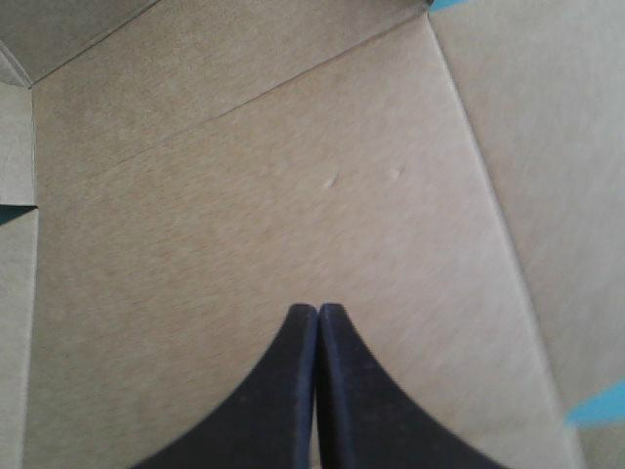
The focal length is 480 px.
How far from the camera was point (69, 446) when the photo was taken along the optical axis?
0.271 metres

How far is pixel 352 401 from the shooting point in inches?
3.03

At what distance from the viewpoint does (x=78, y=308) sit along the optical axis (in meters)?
0.307

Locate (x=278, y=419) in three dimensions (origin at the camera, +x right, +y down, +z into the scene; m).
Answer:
(-0.005, 0.030, 0.071)

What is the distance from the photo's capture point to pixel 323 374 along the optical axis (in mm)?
96

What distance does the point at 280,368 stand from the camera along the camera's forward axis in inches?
3.42

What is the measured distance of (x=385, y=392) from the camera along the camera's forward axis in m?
0.080

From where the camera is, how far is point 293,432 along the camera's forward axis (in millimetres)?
68

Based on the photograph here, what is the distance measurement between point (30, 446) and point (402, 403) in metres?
0.278

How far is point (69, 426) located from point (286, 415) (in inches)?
10.24

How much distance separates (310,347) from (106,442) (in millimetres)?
233

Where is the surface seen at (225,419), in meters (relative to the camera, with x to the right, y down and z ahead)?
(-0.013, 0.030, 0.071)

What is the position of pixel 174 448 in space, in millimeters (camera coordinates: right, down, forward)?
(-18, 30, 62)

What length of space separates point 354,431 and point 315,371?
3.2 centimetres

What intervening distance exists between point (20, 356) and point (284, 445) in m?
0.295

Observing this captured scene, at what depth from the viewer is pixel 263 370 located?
0.086 metres

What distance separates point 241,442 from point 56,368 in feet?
0.904

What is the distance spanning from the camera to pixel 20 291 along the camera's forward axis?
0.314m
